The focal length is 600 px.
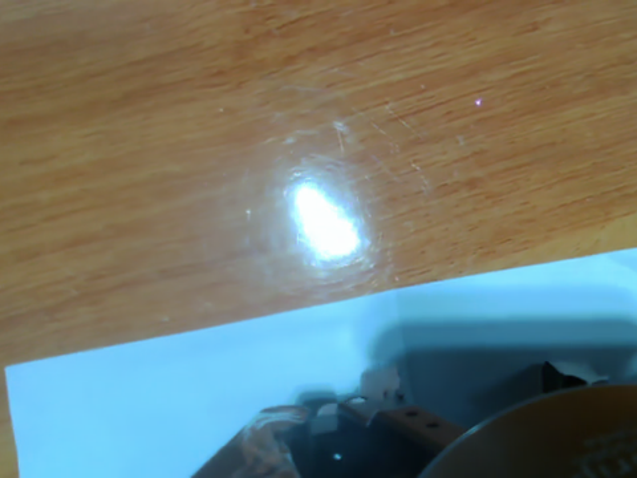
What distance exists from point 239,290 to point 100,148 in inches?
3.02

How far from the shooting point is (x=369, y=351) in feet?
0.746

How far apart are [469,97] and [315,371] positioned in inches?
4.81

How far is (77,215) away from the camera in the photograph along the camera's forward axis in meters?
0.239

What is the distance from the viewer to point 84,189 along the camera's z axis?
9.42 inches

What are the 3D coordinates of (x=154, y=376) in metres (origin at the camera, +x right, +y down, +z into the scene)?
(-0.061, 0.051, 0.231)

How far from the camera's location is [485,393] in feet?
0.735

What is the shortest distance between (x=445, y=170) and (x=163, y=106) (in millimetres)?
112

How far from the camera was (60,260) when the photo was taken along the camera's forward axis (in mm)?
237

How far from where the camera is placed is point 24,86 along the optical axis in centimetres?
24.3

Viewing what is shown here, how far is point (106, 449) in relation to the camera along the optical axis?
0.230 m

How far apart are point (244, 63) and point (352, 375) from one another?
12.8cm

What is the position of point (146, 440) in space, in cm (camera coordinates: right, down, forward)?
(-6.3, 7.5, 22.9)

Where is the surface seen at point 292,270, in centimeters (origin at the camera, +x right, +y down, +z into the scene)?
(-1.0, 1.2, 23.2)

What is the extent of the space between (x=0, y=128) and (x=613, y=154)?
23.8 cm

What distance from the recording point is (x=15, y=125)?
24.2 cm

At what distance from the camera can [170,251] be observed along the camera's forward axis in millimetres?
236

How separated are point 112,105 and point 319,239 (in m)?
0.095
